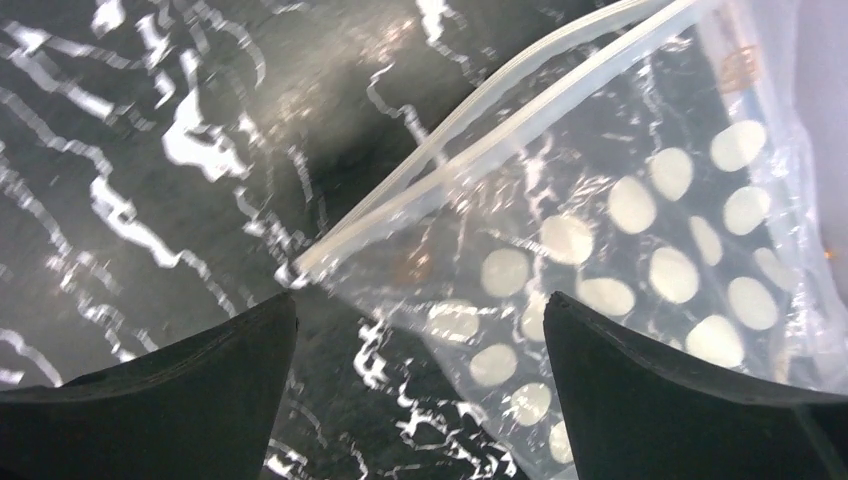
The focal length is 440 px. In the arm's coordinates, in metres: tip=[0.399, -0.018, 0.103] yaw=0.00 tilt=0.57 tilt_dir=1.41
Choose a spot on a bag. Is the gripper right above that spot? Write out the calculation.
Bag: at (619, 190)
Spot straight below the gripper: (401, 230)
Error right in the picture: about 0.122 m
Error up in the picture: about 0.019 m
Picture right, in the arm's axes = (cos(yaw), sin(yaw)) = (cos(0.00), sin(0.00)) = (1.000, 0.000)
Picture up, in the arm's axes = (-sin(yaw), cos(yaw)) = (0.000, 1.000)
Move = error right * picture right + error up * picture up = 0.122 * (1.000, 0.000) + 0.019 * (0.000, 1.000) = (0.122, 0.019) m
Target = tip + move = (0.399, -0.018) + (0.122, 0.019) = (0.521, 0.001) m
Distance to move = sqrt(0.122^2 + 0.019^2) = 0.123 m
Lined up (within 0.02 m)? 0.123 >= 0.02, so no
